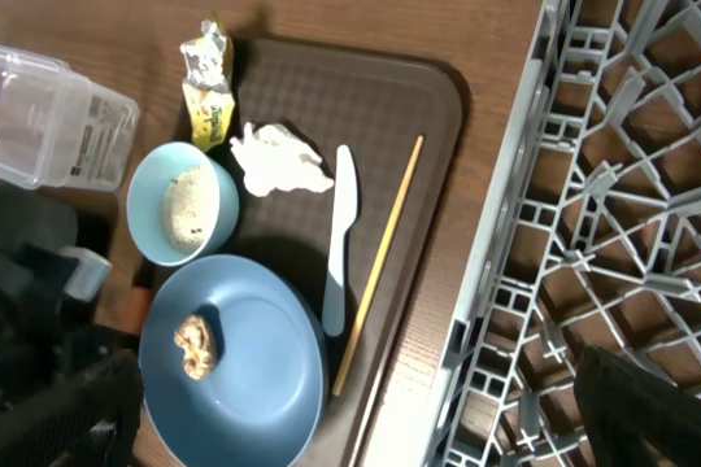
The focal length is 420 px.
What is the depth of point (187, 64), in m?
0.43
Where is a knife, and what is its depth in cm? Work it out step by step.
Position in the image: (344, 214)
Endpoints: (332, 336), (350, 149)
Size in the image = √((350 − 332)² + (336 − 149)²) = 188 px
Actual size ≈ 17.0 cm
Distance from the camera = focal length × actual size ÷ size in the image = 420 × 17.0 ÷ 188 = 38.0 cm
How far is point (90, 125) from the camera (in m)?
0.44
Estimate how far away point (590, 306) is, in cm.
30.7
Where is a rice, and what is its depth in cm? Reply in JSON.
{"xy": [191, 208], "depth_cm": 43.6}
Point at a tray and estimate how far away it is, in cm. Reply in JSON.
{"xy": [358, 99], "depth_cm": 38.7}
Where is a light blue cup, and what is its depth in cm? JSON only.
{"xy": [174, 157], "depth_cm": 42.1}
